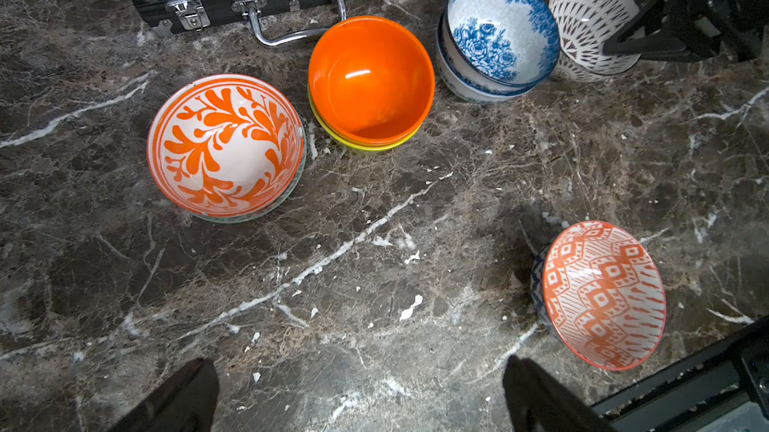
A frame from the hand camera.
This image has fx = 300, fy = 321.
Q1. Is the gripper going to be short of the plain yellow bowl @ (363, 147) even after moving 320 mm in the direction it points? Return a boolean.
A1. False

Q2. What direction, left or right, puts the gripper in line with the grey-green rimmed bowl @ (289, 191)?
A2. Left

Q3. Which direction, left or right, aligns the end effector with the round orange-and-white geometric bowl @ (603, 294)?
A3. Right

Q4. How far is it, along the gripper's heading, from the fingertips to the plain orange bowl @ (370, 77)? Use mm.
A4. 254 mm

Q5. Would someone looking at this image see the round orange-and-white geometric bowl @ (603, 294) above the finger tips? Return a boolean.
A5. True

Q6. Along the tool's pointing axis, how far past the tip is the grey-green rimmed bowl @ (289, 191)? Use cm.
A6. 15.4 cm

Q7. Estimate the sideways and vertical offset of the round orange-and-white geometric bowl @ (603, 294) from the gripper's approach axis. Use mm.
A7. Right by 240 mm, then down by 122 mm

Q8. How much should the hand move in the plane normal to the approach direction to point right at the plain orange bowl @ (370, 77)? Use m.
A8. Right by 0.010 m, then up by 0.057 m

